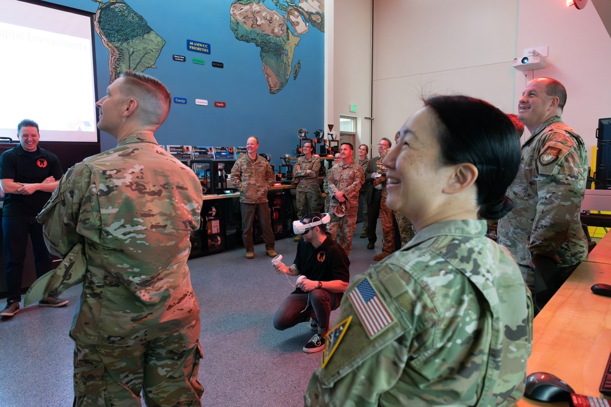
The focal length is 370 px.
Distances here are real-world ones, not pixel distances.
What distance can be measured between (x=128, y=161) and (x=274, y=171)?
5809mm

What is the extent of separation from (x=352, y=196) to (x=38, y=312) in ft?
12.2

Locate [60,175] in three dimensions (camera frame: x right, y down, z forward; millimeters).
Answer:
(-2311, -265, 3467)

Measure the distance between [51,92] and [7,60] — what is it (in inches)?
18.4

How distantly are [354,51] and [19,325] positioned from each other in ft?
26.9

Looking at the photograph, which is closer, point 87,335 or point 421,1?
point 87,335

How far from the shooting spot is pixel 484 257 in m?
0.61

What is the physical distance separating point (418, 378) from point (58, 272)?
1.24 metres

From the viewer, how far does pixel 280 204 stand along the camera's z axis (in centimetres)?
631

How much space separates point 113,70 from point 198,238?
2564mm

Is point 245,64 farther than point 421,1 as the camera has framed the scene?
No

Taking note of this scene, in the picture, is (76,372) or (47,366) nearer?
(76,372)

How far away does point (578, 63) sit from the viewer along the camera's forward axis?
21.9 feet

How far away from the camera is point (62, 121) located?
434 cm

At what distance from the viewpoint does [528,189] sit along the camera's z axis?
6.43 ft

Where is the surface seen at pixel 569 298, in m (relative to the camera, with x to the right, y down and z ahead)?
(1.09, 0.39, 1.52)

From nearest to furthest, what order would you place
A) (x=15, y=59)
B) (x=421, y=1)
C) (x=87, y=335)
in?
(x=87, y=335), (x=15, y=59), (x=421, y=1)

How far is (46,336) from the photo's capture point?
9.35 ft

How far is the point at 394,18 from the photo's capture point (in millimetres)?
8898

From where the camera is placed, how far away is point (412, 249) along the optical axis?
2.04 feet

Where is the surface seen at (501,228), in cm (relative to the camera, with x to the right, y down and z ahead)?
(113, 14, 212)

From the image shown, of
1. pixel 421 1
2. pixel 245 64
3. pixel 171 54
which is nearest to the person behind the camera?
pixel 171 54

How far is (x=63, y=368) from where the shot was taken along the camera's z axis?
2438mm
